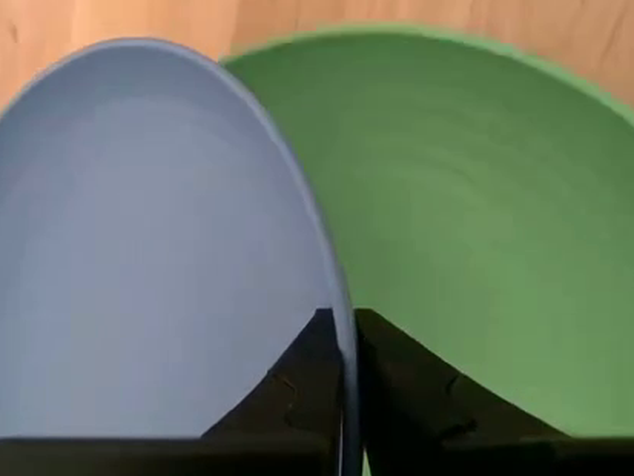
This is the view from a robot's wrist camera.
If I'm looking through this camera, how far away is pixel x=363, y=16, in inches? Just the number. 7.6
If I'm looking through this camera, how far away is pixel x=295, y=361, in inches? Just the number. 3.0
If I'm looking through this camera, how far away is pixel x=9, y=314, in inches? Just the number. 6.8
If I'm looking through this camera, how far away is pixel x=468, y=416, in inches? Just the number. 2.4
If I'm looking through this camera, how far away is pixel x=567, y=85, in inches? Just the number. 6.0
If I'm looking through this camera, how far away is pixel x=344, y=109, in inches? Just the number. 7.3
